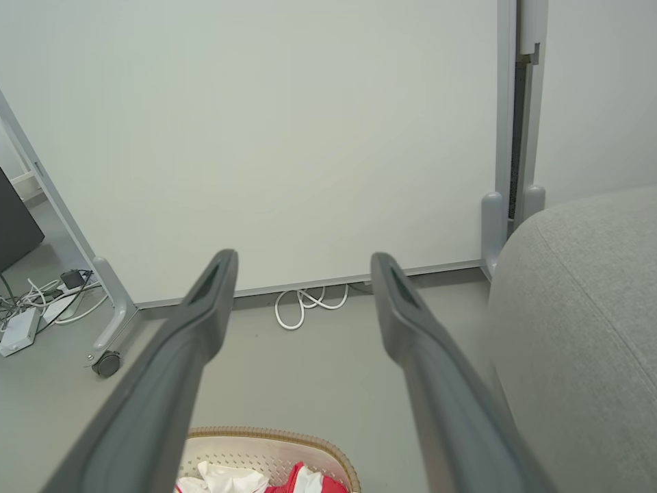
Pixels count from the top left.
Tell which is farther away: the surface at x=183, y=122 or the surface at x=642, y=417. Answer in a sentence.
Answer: I think the surface at x=183, y=122.
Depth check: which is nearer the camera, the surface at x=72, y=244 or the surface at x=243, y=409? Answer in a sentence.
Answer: The surface at x=243, y=409 is closest.
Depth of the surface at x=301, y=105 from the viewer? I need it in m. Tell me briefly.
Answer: Depth: 0.63 metres.
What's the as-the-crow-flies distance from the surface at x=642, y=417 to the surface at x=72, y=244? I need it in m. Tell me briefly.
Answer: Around 2.16 metres, point to point.
